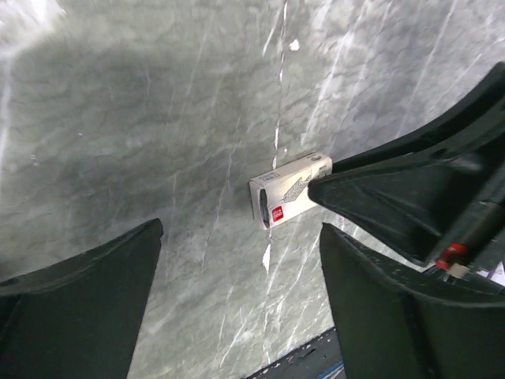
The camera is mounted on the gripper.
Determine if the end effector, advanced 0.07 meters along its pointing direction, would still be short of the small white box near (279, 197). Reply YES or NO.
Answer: NO
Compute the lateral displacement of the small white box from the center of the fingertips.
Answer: right: 0.023 meters
